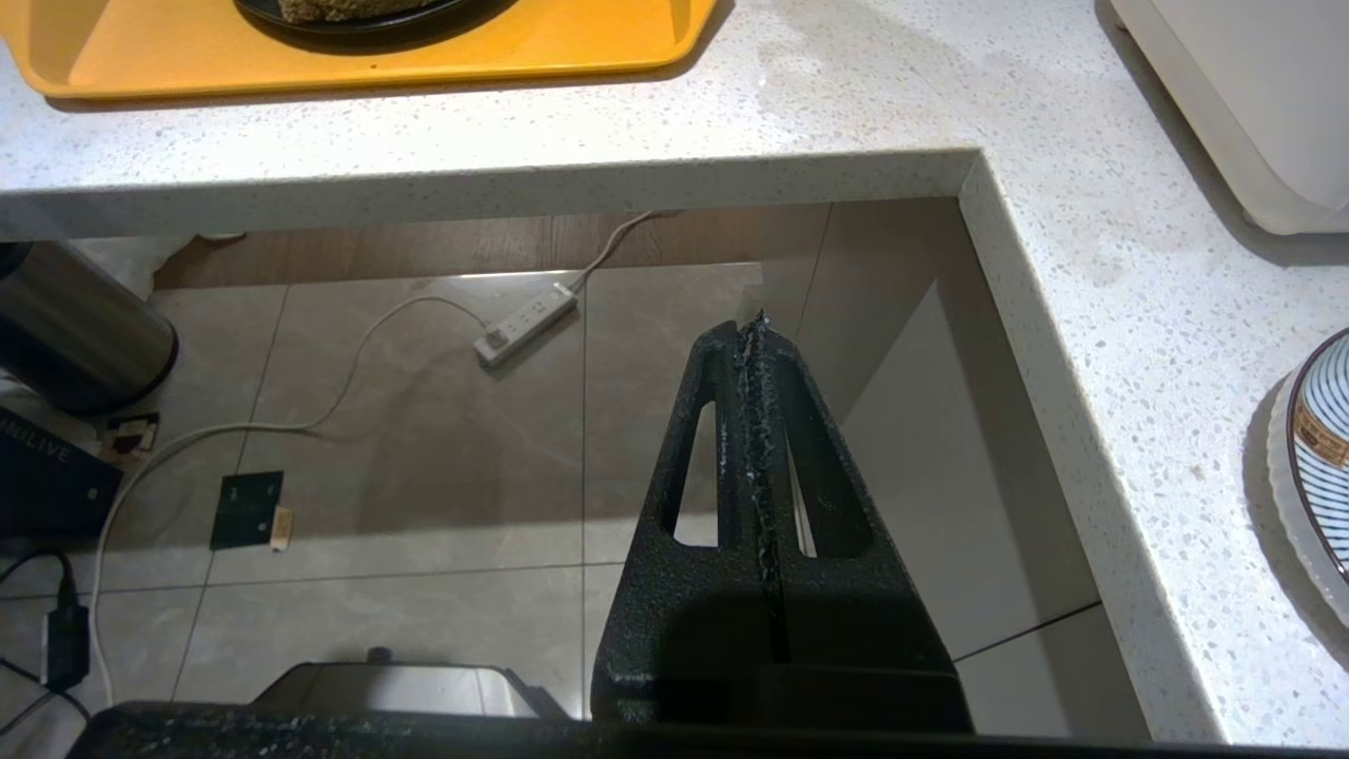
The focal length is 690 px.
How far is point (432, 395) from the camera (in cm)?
124.4
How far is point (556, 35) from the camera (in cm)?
41.2
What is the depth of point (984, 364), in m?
0.422
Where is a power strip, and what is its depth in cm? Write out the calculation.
Position in the image: (545, 309)
Opposite edges: (480, 357), (568, 290)
Span in pixels = √((568 - 480)² + (357 - 290)²) = 111 px
Physical span ≈ 21.1 cm
Distance = focal length · physical span / span in pixels = 690 · 21.1 / 111 = 131.2 cm
